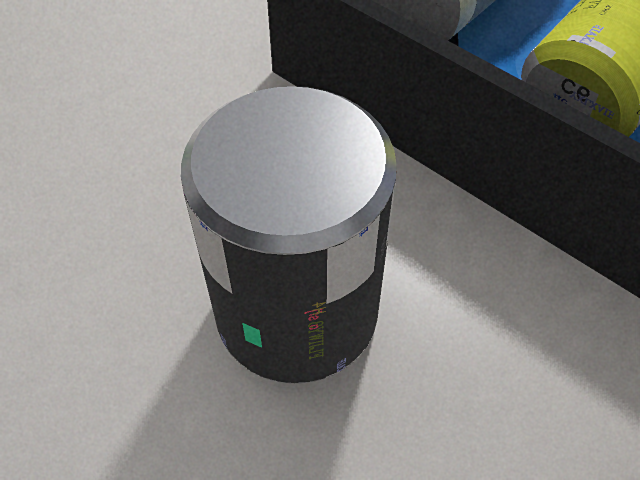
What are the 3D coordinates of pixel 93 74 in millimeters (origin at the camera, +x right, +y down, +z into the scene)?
(-132, -96, 431)

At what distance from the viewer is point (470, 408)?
31.6 centimetres

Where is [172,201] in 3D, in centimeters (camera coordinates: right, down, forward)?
(-7.5, -2.0, 37.8)

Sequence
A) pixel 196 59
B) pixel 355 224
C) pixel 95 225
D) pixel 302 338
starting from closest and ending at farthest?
pixel 355 224
pixel 302 338
pixel 95 225
pixel 196 59

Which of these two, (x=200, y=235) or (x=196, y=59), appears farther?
(x=196, y=59)

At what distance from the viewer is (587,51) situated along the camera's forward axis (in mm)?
324

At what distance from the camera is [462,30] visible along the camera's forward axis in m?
0.417

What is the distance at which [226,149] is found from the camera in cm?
25.3

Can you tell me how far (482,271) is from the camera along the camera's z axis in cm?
35.4

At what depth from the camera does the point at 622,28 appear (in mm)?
328

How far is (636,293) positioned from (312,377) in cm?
15.7

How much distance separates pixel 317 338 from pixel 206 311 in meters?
0.077

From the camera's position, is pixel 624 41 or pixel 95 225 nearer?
pixel 624 41

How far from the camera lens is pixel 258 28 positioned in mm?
453

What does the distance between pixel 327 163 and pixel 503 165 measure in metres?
0.132

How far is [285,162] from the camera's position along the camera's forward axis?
24.9 cm

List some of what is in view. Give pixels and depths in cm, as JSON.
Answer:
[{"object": "can", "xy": [291, 227], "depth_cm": 23.4}]

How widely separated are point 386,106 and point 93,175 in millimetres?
157
